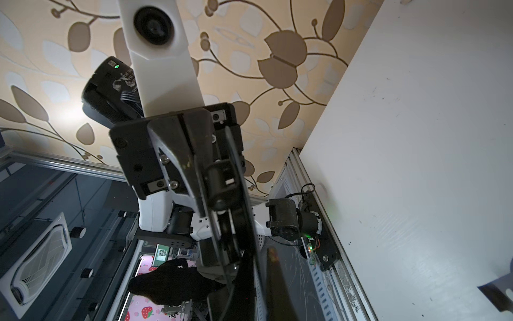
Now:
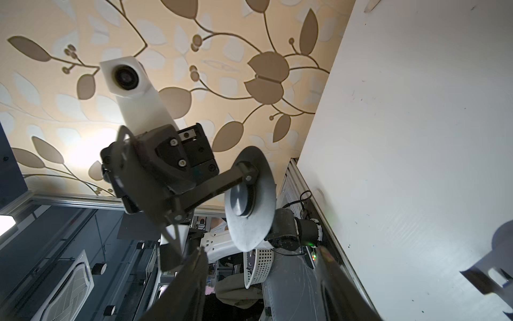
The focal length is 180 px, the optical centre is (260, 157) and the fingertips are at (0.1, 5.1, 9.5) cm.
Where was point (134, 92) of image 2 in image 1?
[165, 53]
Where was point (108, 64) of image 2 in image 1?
[132, 7]
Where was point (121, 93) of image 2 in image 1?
[141, 51]
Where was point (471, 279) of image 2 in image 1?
[488, 295]
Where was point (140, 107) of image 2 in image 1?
[164, 75]
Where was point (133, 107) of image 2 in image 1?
[155, 73]
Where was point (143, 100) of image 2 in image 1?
[170, 66]
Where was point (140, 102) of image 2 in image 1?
[164, 68]
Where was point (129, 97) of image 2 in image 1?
[148, 59]
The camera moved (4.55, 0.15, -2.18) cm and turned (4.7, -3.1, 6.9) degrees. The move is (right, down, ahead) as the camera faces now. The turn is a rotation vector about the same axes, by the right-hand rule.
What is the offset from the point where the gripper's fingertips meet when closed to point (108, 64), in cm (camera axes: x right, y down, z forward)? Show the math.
Match in image 1: (132, 7)
Lens distortion: small
Corrected for the turn = (132, 7) rotated by (-4.7, 3.1, -6.9) degrees = (138, 49)
Disparity in x = 138 − 108 = 30 px
Pixels from centre = 138 − 260 = -122 px
Depth = (focal length × move right − pixels from centre × move ahead) ÷ disparity = (180 × 4.55 − (-122) × (-2.18)) ÷ 30 = (819 − 265.96) ÷ 30 = 553.04 ÷ 30 = 18.4 cm
Right of the camera ≈ -15.6 cm
Down from the camera ≈ -8.9 cm
From the fingertips = (right, down, depth) − fingertips = (-15.6, -8.9, 18.4) − (0.1, 5.1, 9.5) = (-15.7, -14.0, 8.9) cm
Between the fingers? no
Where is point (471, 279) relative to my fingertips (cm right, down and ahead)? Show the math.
Match in image 1: (488, 295)
Lens distortion: small
Corrected for the turn = (488, 295) rotated by (-4.7, 3.1, -6.9) degrees = (551, 298)
Disparity in x = 551 − 471 = 80 px
Pixels from centre = 551 − 260 = 291 px
Depth = (focal length × move right − pixels from centre × move ahead) ÷ disparity = (180 × 4.55 − 291 × (-2.18)) ÷ 80 = (819 − (-634.38)) ÷ 80 = 1453.38 ÷ 80 = 18.2 cm
Right of the camera ≈ 21.4 cm
Down from the camera ≈ 11.6 cm
From the fingertips = (right, down, depth) − fingertips = (21.4, 11.6, 18.2) − (0.1, 5.1, 9.5) = (21.3, 6.5, 8.7) cm
Between the fingers? no
